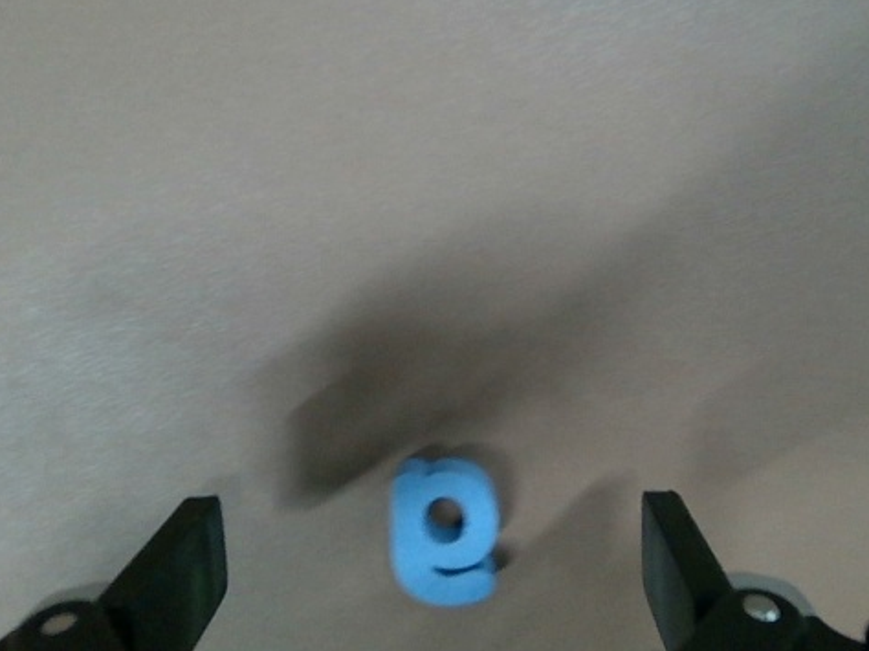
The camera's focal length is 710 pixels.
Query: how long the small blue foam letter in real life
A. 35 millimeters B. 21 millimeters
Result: A
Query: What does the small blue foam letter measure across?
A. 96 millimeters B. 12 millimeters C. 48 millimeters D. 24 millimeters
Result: D
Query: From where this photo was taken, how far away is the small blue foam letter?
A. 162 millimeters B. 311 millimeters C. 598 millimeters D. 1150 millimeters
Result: A
